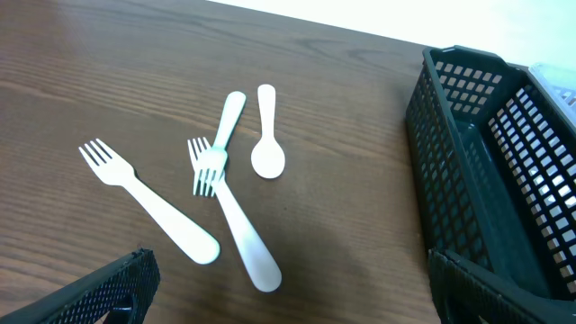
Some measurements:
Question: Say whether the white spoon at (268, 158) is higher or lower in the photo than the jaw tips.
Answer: Higher.

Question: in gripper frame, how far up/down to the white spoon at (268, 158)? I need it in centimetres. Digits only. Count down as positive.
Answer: 5.3

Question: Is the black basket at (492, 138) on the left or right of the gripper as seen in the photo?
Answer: right

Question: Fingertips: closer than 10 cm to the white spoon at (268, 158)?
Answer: No.

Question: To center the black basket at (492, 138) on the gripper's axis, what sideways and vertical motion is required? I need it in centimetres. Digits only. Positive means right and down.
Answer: [25.0, 5.8]

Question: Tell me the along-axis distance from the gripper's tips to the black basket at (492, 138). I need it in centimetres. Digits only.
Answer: 26.4

